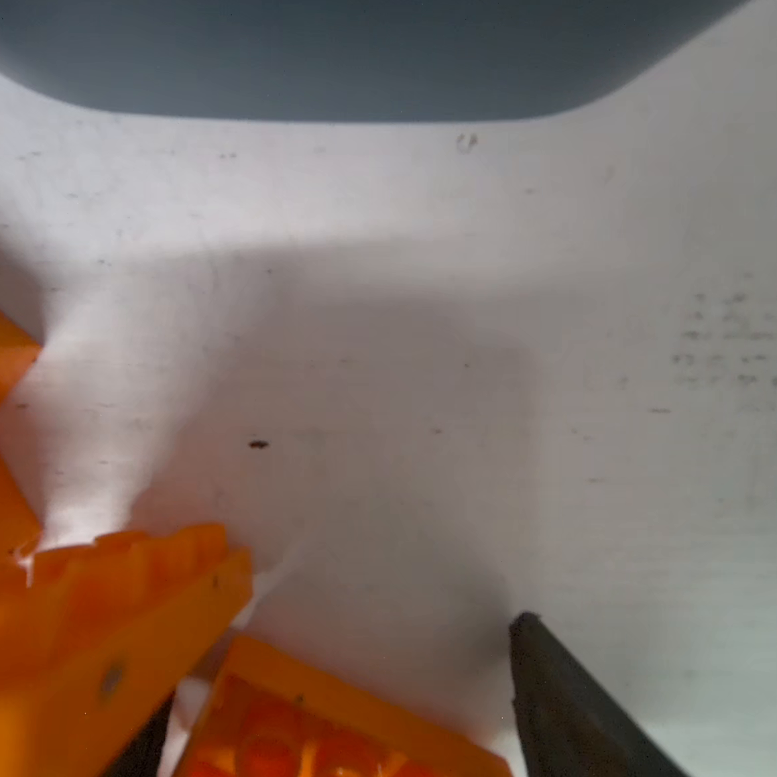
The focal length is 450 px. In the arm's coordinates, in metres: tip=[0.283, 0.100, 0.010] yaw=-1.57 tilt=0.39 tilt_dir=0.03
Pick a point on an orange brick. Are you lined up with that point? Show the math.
Orange brick: at (331, 736)
Spot straight below the gripper: (346, 630)
Offset right in the picture ≈ -0.003 m
Offset up in the picture ≈ -0.015 m
Picture right, in the arm's axes = (cos(yaw), sin(yaw)) = (cos(-1.57), sin(-1.57)) = (0.001, -1.000)
Picture up, in the arm's axes = (-sin(yaw), cos(yaw)) = (1.000, 0.001)
Move = offset right × picture right + offset up × picture up = -0.003 × (0.001, -1.000) + (-0.015) × (1.000, 0.001) = (-0.015, 0.003) m
Goal = tip + move = (0.283, 0.100) + (-0.015, 0.003) = (0.268, 0.103) m
Length of the move = √((-0.015)² + 0.003²) = 0.015 m
Lined up (within 0.02 m)? 0.015 < 0.02, so yes
